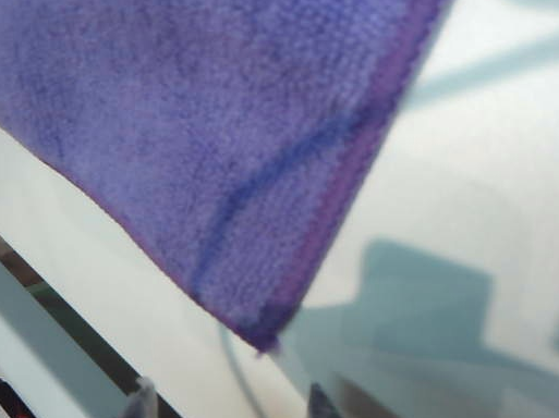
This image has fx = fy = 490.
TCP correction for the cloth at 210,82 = 0.7 centimetres to the left, then 4.7 centimetres up
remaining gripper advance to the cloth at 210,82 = 4.0 centimetres
